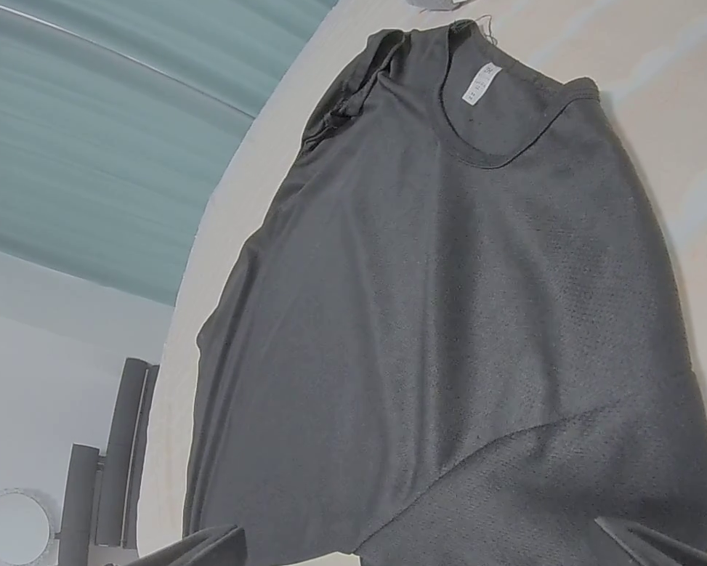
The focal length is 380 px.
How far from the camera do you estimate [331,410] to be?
0.791 ft

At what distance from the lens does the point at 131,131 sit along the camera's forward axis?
1.745 meters

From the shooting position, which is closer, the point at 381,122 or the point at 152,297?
the point at 381,122

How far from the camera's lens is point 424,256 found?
21.6cm

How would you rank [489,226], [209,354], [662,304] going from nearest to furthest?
[662,304] < [489,226] < [209,354]

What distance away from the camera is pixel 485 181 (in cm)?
19.7

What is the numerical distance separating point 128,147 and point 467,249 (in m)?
2.140

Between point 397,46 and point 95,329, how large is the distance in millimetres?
2726

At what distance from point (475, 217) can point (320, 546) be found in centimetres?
21.8

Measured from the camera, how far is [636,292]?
10.2cm

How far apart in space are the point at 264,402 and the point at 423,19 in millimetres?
437

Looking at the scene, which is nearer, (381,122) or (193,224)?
(381,122)

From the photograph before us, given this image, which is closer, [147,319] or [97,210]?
[97,210]

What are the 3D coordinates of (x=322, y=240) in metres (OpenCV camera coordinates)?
(-0.028, -0.039, 0.350)

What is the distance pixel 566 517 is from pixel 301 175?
0.441m

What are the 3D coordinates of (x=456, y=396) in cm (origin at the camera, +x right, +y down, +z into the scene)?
(4.5, 4.9, 15.5)

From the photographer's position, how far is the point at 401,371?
194 mm

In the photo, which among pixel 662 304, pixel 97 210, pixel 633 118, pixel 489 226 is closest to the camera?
pixel 662 304

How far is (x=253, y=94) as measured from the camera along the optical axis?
166.7cm

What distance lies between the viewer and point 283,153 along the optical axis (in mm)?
664

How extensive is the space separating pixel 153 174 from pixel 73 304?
1.159 meters

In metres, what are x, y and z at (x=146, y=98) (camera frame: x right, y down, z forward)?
(-0.983, -0.883, 1.630)

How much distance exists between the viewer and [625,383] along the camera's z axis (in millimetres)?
95
